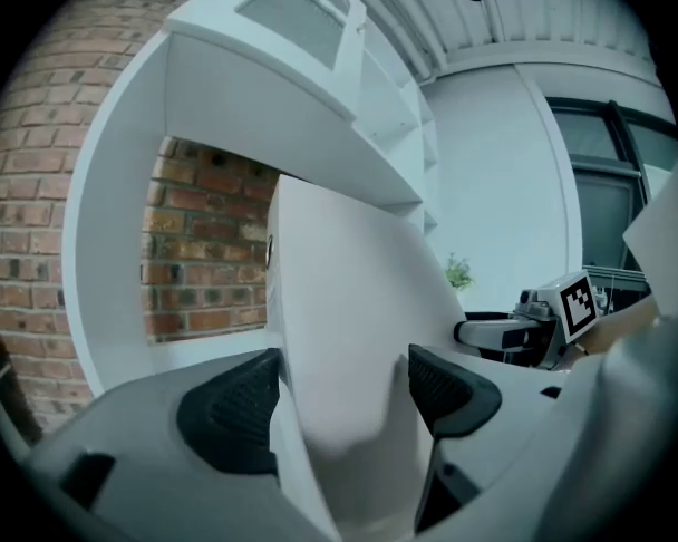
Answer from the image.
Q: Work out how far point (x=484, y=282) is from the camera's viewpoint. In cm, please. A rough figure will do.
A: 65
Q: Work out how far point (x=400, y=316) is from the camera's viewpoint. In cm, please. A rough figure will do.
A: 11
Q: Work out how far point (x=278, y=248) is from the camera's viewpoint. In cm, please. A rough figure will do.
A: 9
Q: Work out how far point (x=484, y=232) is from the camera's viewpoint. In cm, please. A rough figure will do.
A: 64
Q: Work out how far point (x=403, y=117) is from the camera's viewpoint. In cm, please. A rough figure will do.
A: 47
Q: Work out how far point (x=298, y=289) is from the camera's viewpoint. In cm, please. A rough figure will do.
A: 9
